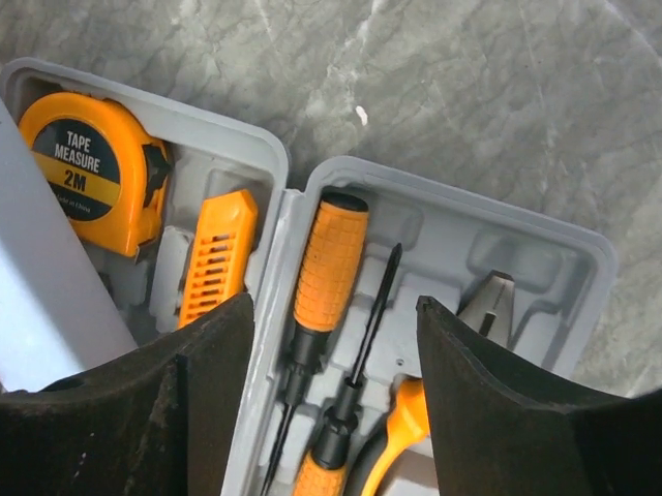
viewer distance to the point at <338, 119>: 186 millimetres
the point at <424, 322> range from camera: 128 millimetres
the point at <41, 95> camera distance: 186 millimetres
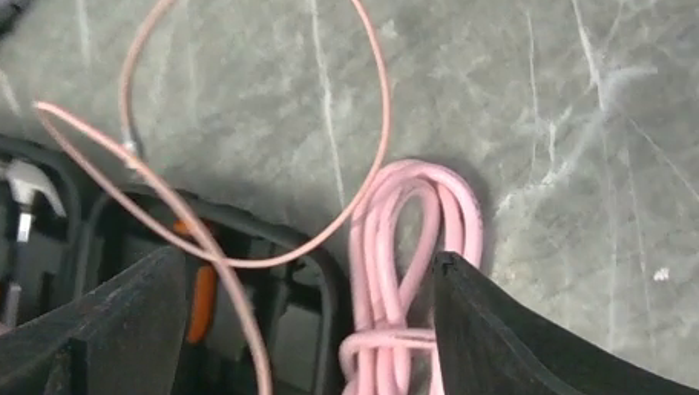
viewer distance to the point at <285, 336>: 300 millimetres
the point at <368, 60> range from camera: 301 millimetres
the point at <626, 130> camera distance: 257 millimetres
